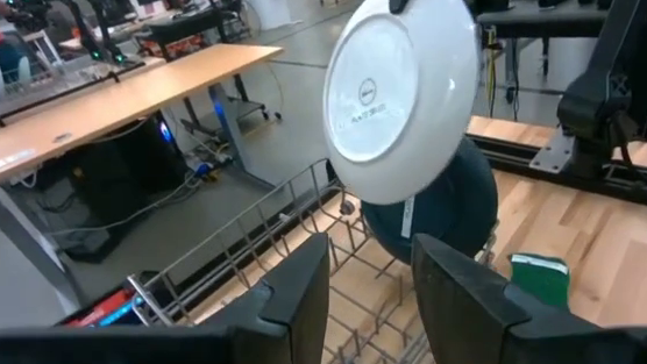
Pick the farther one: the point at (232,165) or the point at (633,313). Looks like the point at (232,165).
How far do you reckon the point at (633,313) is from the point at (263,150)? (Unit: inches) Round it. About 104 inches.
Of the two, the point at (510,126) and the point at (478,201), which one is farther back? My answer is the point at (510,126).
